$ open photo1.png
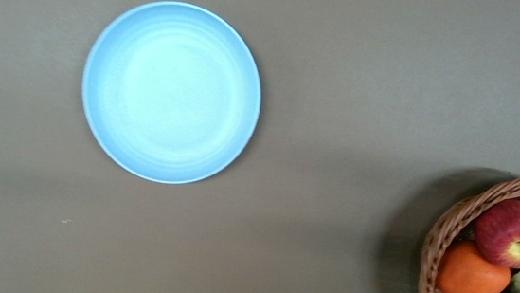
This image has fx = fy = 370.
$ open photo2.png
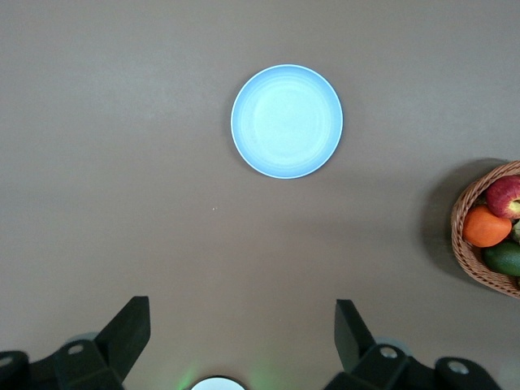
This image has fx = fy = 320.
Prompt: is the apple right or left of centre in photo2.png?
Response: right

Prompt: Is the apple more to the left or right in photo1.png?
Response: right

